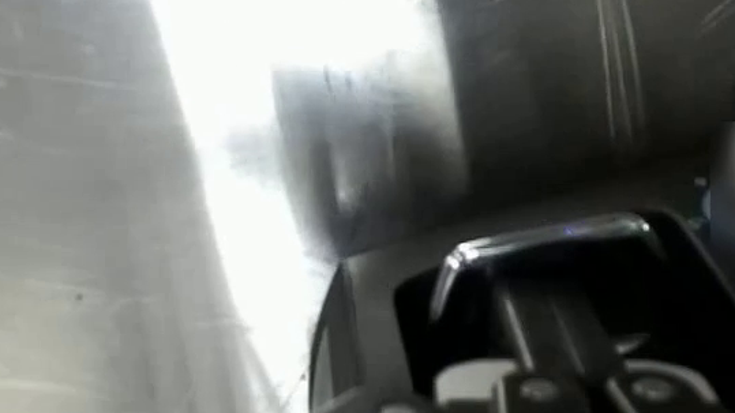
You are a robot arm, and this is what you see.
measured depth of point [477, 98]:
218 mm
measured depth of point [269, 180]:
221 mm
measured depth of point [608, 173]:
228 mm
measured depth of point [522, 201]:
228 mm
measured depth of point [552, 82]:
218 mm
